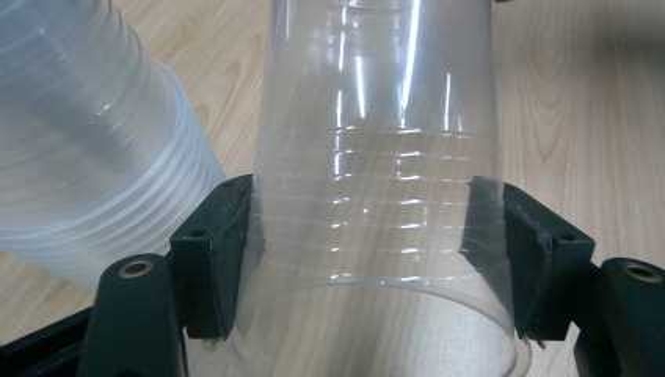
Out of pixel <152, 195> and pixel <204, 25>, the one further from the camera is pixel <204, 25>.
Pixel <21, 60> sits 0.06 metres from the camera.
Measured from the camera, the closer of pixel <548, 186> and pixel <115, 161> is pixel <115, 161>.
From the lens, pixel <574, 187> is about 0.20 metres away.
